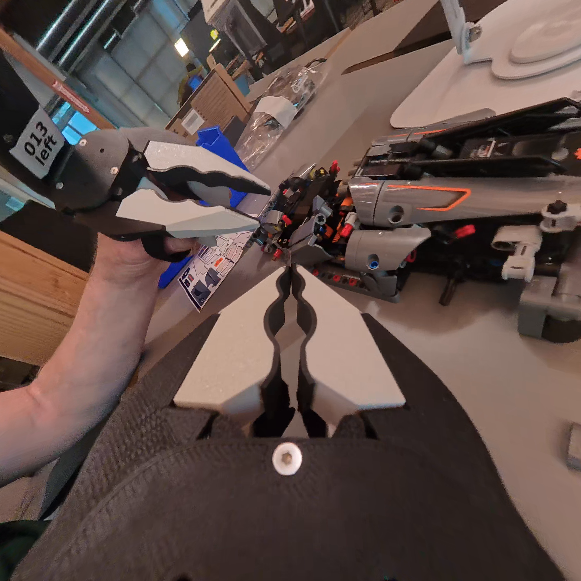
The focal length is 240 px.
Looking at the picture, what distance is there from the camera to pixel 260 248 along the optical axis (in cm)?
31.3

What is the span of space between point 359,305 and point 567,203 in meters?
0.112

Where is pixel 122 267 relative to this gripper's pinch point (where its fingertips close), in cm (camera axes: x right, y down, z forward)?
(-16.4, -0.8, 8.5)

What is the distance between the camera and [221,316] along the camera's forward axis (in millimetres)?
94

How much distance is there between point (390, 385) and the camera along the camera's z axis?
0.068 metres

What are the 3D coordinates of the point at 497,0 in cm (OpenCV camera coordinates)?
(22.7, -31.8, 26.8)

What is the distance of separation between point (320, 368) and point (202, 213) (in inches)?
5.61

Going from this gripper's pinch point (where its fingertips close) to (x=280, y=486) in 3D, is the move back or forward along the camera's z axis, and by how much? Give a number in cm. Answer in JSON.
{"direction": "back", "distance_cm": 10.7}

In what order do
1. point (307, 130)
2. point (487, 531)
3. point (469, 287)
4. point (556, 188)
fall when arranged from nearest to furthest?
1. point (487, 531)
2. point (556, 188)
3. point (469, 287)
4. point (307, 130)

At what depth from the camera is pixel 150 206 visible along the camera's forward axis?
6.90 inches

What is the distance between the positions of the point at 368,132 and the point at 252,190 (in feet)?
0.660

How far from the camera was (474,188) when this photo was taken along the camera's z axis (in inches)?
4.24

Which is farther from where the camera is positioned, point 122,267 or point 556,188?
point 122,267

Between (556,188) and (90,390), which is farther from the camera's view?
(90,390)

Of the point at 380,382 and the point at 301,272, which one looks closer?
the point at 380,382

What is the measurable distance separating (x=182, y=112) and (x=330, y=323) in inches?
35.33

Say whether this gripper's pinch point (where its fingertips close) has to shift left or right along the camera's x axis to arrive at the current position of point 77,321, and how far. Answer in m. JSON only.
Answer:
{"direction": "left", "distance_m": 0.238}

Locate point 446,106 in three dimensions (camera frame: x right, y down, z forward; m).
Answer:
(0.144, -0.170, 0.225)

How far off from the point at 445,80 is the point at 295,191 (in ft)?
0.621

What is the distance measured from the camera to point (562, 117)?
9.7cm

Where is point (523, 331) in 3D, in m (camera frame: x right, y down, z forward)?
(0.106, 0.019, 0.111)

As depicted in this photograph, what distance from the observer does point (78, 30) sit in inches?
168.28

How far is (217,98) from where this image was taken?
27.89 inches

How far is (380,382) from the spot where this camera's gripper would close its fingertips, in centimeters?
9.6

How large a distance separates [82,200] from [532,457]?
0.290 meters

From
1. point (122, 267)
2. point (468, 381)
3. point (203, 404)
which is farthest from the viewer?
point (122, 267)

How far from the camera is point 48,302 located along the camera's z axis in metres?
0.500
